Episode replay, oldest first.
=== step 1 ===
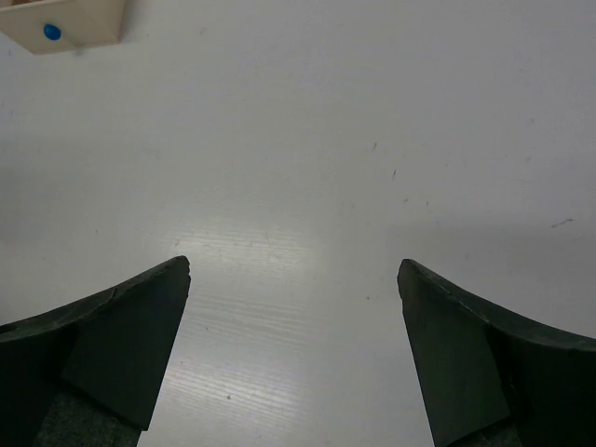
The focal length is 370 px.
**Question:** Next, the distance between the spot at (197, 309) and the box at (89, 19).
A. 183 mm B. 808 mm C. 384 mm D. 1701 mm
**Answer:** C

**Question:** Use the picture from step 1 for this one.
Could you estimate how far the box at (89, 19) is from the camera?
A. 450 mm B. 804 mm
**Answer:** A

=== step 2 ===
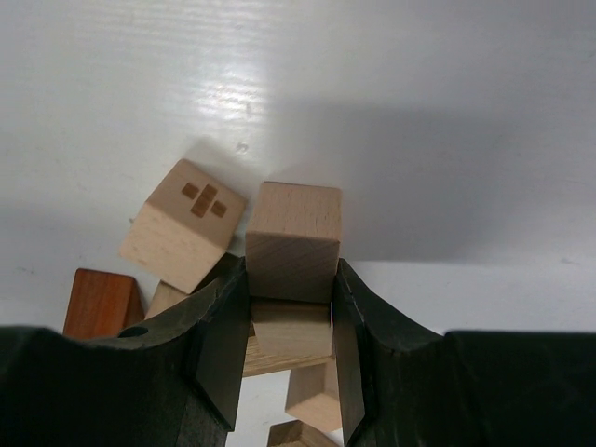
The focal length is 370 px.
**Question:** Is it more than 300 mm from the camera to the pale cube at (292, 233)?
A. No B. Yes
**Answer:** A

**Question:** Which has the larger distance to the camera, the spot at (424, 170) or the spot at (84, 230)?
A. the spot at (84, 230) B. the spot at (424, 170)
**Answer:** A

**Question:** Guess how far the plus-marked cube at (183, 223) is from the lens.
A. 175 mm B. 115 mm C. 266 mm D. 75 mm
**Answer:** B

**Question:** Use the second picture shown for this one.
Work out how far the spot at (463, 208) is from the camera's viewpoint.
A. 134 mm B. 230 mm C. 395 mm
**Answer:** A

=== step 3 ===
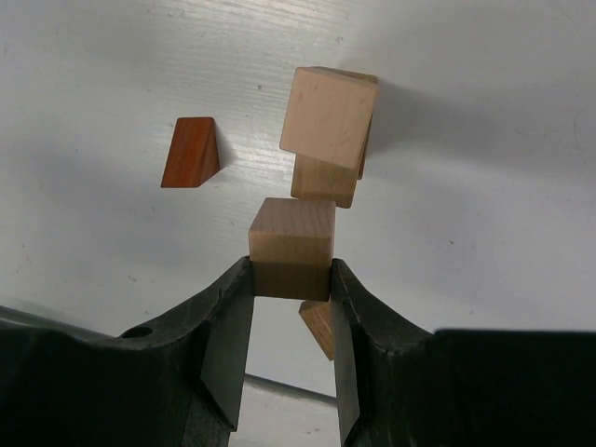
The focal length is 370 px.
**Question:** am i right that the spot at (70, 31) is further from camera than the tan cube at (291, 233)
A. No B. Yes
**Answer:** B

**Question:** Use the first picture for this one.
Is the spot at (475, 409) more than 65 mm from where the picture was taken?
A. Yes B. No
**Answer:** A

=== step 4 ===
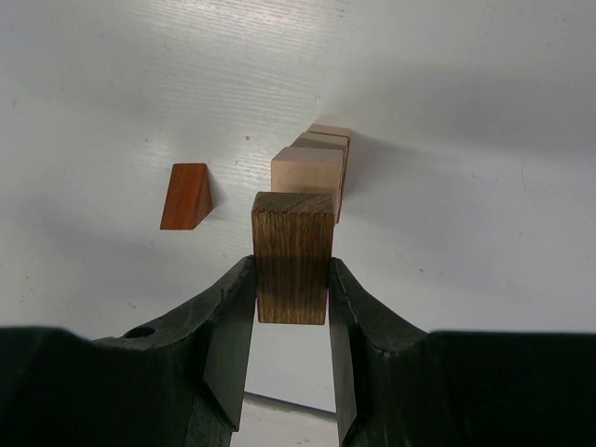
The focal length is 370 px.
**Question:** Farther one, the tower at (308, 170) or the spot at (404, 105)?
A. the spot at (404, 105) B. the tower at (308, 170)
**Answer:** A

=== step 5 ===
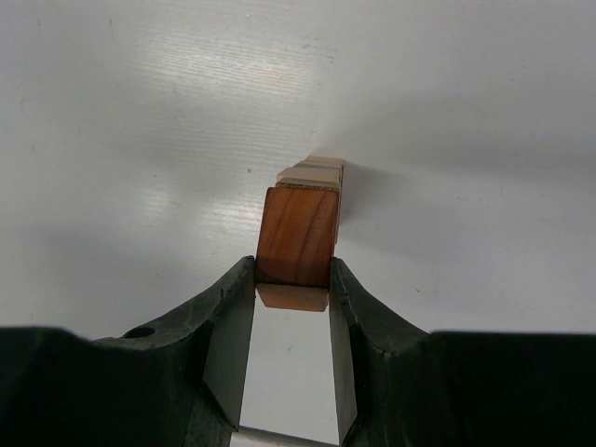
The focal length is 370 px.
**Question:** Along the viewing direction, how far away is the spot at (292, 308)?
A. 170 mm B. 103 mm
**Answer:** A

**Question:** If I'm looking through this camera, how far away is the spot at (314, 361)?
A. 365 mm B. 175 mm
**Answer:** A

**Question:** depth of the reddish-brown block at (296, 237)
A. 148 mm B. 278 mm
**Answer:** A

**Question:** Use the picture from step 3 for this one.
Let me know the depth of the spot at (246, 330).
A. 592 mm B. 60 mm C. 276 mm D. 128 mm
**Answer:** D

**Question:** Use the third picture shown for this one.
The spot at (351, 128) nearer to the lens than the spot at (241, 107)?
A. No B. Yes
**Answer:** B

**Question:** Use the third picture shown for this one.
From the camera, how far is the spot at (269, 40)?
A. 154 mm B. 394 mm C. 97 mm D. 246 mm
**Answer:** D

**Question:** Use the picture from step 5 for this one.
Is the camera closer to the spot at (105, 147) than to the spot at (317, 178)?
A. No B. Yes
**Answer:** A

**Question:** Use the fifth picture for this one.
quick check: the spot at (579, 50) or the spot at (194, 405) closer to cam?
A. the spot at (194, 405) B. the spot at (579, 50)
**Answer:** A

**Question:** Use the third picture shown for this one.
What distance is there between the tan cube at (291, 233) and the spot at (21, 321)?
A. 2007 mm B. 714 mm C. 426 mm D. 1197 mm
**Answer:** C

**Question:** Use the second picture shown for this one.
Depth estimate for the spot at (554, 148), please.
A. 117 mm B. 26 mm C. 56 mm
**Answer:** A

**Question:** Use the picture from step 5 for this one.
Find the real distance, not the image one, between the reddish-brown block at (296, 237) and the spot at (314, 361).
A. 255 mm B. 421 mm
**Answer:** A

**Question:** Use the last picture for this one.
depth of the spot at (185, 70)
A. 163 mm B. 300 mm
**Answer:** B

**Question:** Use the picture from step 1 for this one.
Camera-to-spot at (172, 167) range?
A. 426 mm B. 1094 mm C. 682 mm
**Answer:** A

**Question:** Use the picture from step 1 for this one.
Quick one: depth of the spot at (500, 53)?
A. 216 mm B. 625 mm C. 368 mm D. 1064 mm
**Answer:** C

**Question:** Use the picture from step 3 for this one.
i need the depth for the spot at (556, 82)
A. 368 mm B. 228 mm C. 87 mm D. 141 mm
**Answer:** B

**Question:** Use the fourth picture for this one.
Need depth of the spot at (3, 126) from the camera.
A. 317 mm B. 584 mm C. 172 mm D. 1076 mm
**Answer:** A

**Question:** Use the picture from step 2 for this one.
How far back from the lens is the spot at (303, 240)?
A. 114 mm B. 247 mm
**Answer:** A

